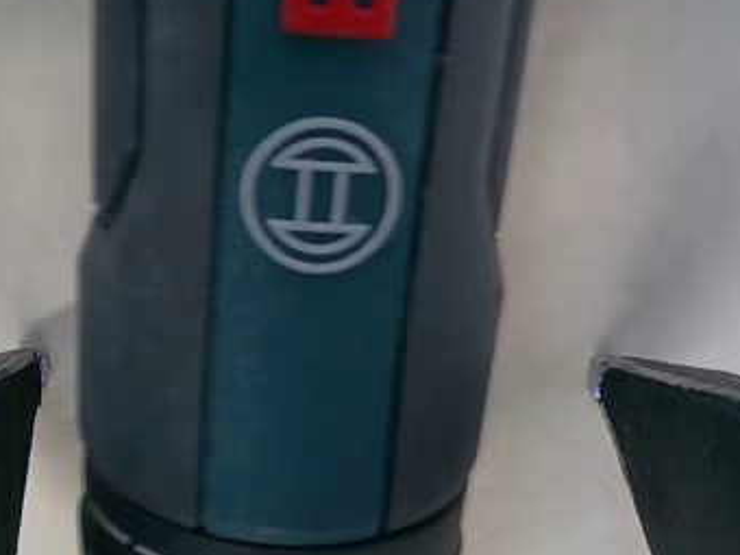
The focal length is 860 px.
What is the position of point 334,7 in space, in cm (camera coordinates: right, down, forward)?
(-0.3, -2.0, 6.2)

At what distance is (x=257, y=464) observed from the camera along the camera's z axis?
0.235 ft

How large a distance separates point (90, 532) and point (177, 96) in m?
0.045

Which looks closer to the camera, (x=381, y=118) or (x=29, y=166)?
(x=381, y=118)

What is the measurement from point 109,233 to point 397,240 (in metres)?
0.024

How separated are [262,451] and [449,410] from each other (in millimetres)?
18

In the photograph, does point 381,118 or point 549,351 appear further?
point 549,351

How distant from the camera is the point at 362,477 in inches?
2.94

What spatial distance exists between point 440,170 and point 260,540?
0.035m

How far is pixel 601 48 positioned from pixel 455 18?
0.090 ft

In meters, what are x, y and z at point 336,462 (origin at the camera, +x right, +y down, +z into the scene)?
(-0.003, 0.016, 0.073)

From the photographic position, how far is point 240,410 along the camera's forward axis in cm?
7.0

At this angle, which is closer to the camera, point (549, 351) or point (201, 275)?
point (201, 275)

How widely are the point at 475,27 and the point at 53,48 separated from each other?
0.142ft

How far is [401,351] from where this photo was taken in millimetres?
72

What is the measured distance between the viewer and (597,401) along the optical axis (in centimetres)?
10.3

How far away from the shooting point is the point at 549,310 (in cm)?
9.9

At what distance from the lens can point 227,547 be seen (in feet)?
0.244

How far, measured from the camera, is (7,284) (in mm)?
93

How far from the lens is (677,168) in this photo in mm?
95

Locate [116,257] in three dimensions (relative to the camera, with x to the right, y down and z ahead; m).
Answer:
(-0.022, -0.002, 0.071)
